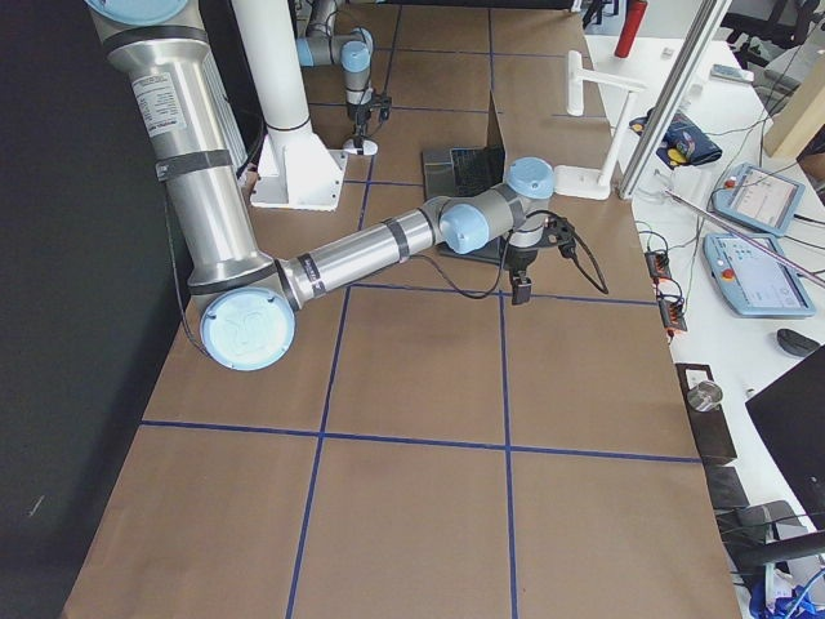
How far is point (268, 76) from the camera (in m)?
1.153
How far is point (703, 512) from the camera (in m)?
0.934
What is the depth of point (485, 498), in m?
0.952
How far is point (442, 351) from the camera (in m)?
1.141
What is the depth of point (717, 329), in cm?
130.1
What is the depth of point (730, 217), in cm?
151.3
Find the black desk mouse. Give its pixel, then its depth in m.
(790, 341), 1.248 m
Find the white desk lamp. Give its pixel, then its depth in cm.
(570, 182), 145.0 cm
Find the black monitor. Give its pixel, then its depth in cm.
(788, 415), 90.4 cm
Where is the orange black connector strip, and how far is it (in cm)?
(673, 311), 128.4 cm
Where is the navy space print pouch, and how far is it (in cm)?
(681, 145), 173.7 cm
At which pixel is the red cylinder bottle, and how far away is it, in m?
(633, 19), 2.006 m
